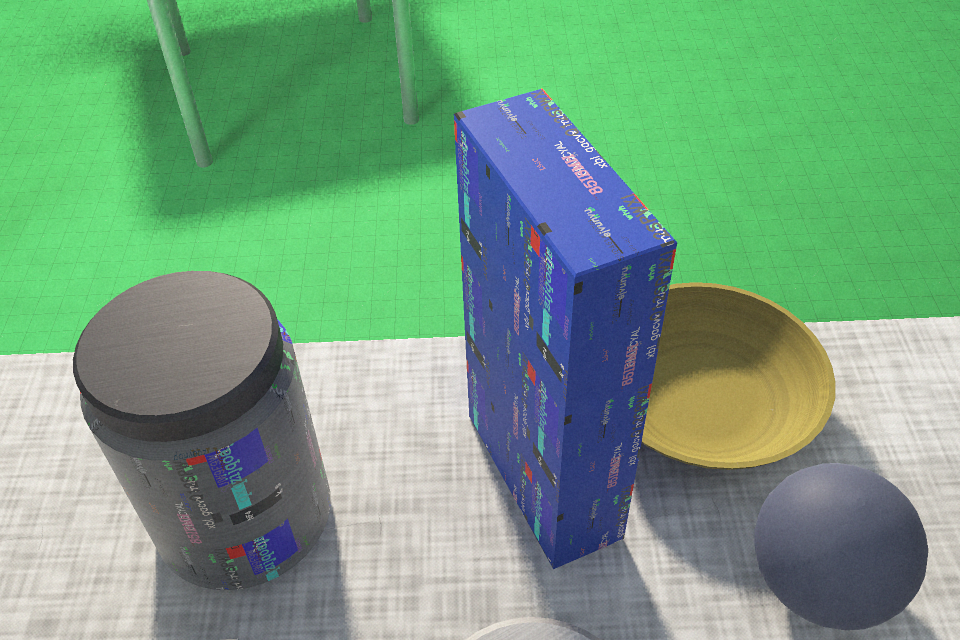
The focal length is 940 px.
<question>Please check if the jar's width goes beyond 10 cm. (yes/no)</question>
<answer>No.</answer>
<question>How long is the jar from one end to the other? Reply in plain English.</question>
<answer>14.0 cm, roughly.</answer>
<question>So how far is the ball at column 841, row 546 from the jar at column 206, row 426? Reply in plain English.</question>
<answer>The distance is about 24.0 cm.</answer>
